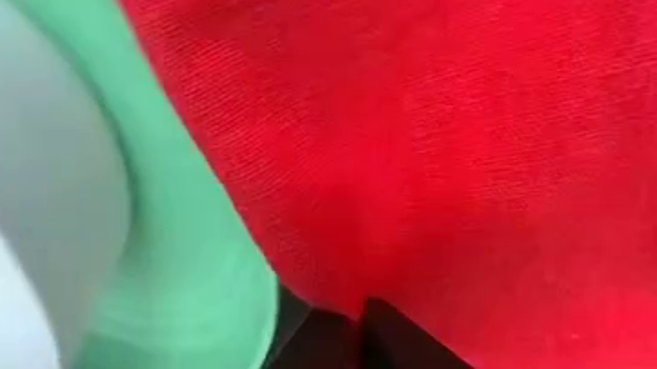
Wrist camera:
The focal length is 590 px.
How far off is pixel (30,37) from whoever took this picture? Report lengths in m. I'd estimate 0.170 m.
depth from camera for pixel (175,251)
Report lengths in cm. 21.4 cm.
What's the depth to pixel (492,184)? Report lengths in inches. Depth: 4.4 in.
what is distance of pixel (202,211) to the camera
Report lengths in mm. Approximately 194 mm.
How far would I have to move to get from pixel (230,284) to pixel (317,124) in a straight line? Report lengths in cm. Around 11.0 cm.
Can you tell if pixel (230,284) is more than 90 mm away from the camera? yep
